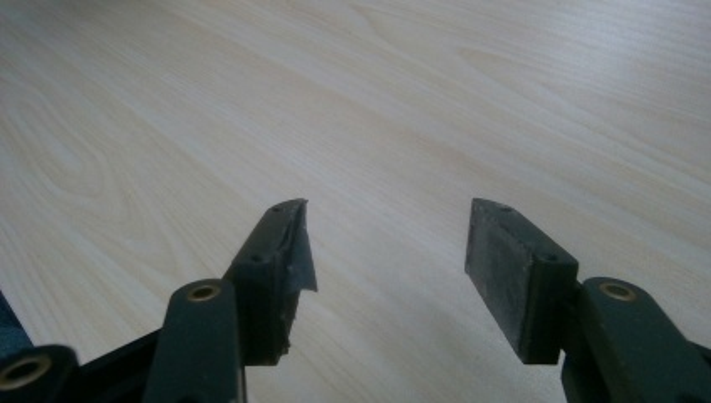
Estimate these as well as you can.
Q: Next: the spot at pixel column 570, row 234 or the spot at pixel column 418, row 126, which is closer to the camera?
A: the spot at pixel column 570, row 234
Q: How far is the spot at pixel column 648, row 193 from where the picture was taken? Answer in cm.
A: 16.1 cm
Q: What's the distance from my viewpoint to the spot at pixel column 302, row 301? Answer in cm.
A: 15.8 cm
